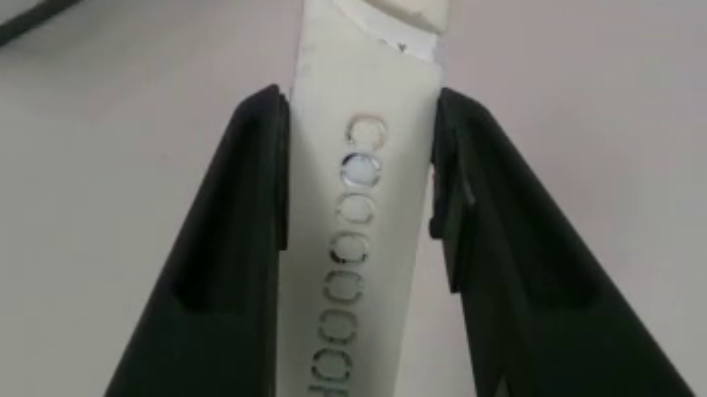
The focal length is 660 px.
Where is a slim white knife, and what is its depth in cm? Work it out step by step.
Position in the image: (365, 90)
Edge pixels: (297, 76), (435, 99)
Size in the image = √((435 − 297)² + (99 − 76)²) = 140 px
True size ≈ 2.4 cm
Depth = focal length × true size / size in the image = 660 × 2.4 / 140 = 11.3 cm
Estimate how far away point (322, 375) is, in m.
0.124
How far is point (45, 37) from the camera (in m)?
0.315
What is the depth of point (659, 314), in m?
0.241
